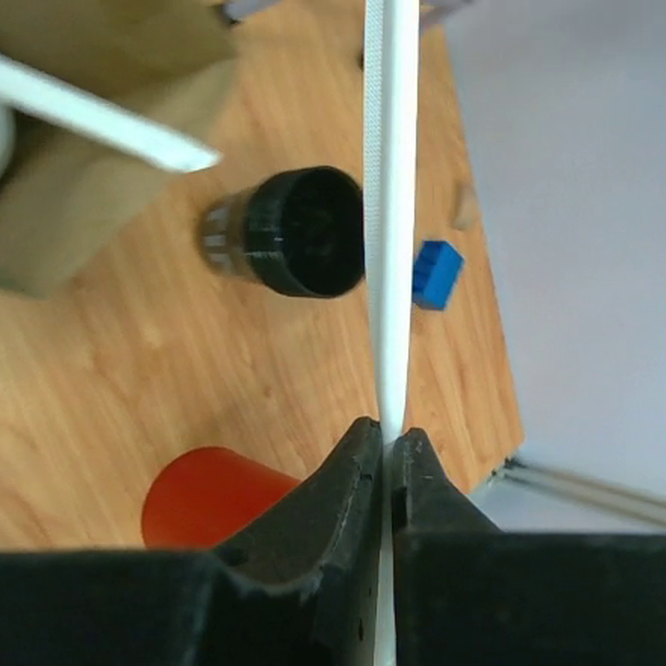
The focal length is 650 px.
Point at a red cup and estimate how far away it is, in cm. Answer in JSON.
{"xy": [211, 493], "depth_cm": 46.5}
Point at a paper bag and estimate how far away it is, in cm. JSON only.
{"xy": [143, 51], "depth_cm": 25.1}
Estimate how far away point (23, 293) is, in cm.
19.2
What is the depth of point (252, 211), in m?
0.425
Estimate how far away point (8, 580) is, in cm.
3.3
